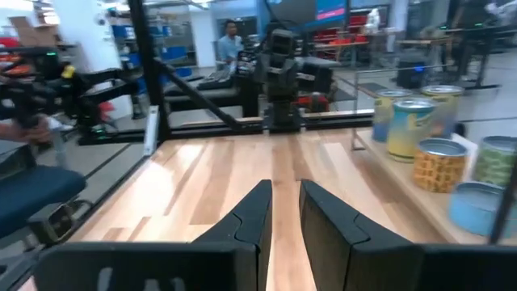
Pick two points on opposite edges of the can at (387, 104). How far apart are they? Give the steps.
Actual size ≈ 9.6 cm
Endpoints: (372, 131), (396, 89)
Apparent size = √((396 − 372)² + (131 − 89)²) = 48 px
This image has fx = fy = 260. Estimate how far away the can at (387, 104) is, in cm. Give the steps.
Distance = focal length × actual size ÷ apparent size = 260 × 9.6 ÷ 48 = 52.0 cm
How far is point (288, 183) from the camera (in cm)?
51.0
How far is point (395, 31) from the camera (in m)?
3.843
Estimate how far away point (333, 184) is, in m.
0.493
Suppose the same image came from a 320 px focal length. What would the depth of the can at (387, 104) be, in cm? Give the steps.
Distance = focal length × actual size ÷ apparent size = 320 × 9.6 ÷ 48 = 64.0 cm
